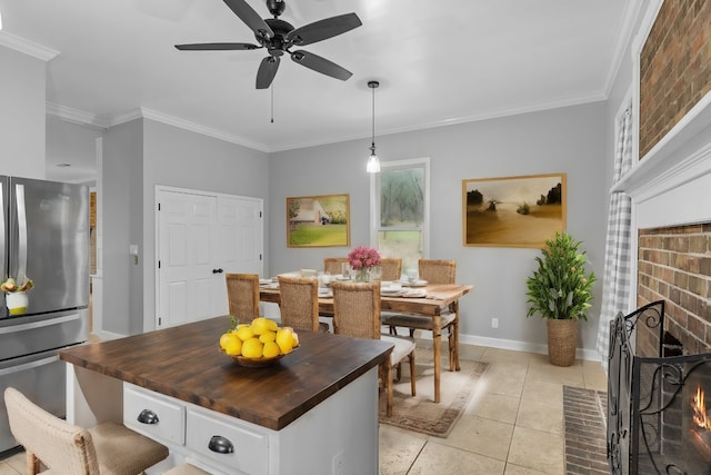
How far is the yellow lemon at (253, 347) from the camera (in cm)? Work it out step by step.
Edge pixels: (254, 337), (254, 359)
True size ≈ 7.4 cm
Apparent size = 359 - 337 = 22 px
Focal length ≈ 390 px
Depth = focal length * true size / apparent size = 390 * 7.4 / 22 = 131.2 cm
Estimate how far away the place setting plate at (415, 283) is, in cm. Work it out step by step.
Edge pixels: (401, 283), (427, 282)
True size ≈ 24.7 cm
Apparent size = sqrt((427 - 401)^2 + (283 - 282)^2) = 26 px
Depth = focal length * true size / apparent size = 390 * 24.7 / 26 = 370.5 cm
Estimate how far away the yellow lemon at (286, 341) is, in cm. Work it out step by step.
Edge pixels: (285, 328), (285, 354)
True size ≈ 9.2 cm
Apparent size = 354 - 328 = 26 px
Depth = focal length * true size / apparent size = 390 * 9.2 / 26 = 138.0 cm
